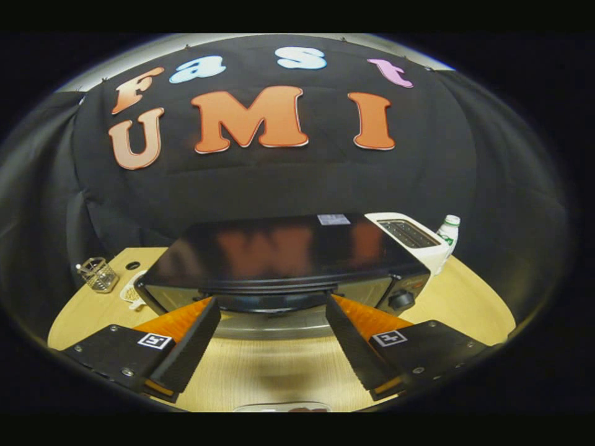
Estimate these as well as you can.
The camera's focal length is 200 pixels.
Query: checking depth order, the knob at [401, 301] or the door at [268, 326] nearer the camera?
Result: the knob
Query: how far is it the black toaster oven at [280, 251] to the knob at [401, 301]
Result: 176 millimeters
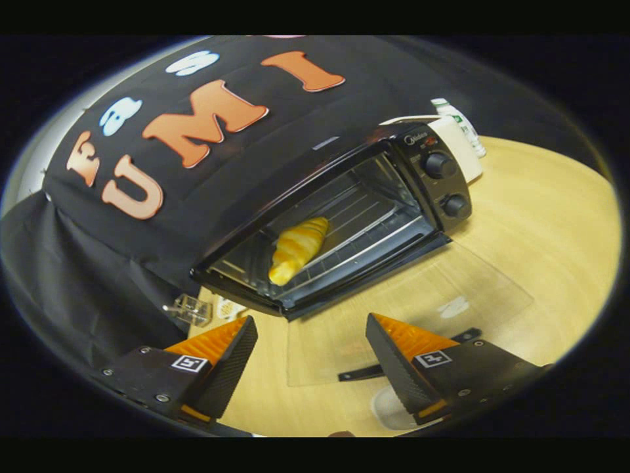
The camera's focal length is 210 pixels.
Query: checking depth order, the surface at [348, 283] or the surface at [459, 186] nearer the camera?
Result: the surface at [459, 186]
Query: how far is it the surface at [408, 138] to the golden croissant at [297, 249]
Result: 229 millimeters
